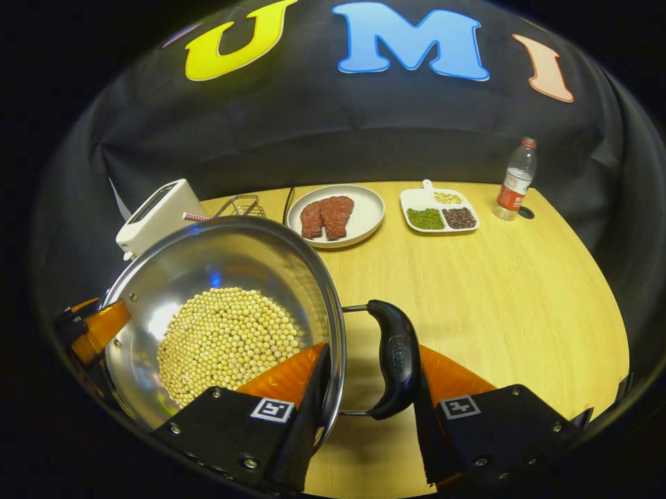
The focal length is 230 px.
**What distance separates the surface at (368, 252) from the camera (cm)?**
about 40.2 cm

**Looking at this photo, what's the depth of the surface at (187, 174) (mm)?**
about 562 mm

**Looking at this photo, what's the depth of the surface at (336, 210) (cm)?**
about 46.0 cm

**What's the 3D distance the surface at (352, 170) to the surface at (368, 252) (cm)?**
about 28.9 cm

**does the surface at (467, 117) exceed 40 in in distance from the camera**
no

